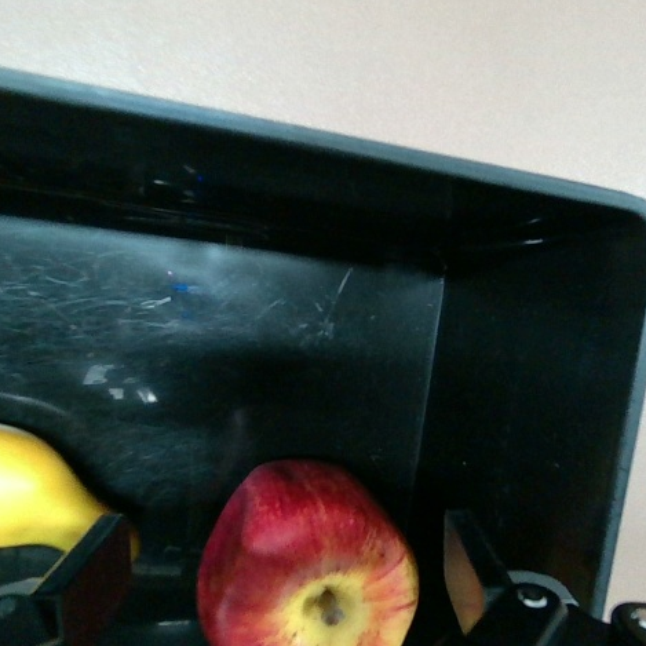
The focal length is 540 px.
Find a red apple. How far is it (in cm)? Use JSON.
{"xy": [309, 565], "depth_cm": 15.4}
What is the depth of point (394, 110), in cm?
20.9
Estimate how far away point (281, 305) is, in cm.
20.6
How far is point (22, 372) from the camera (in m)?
0.188
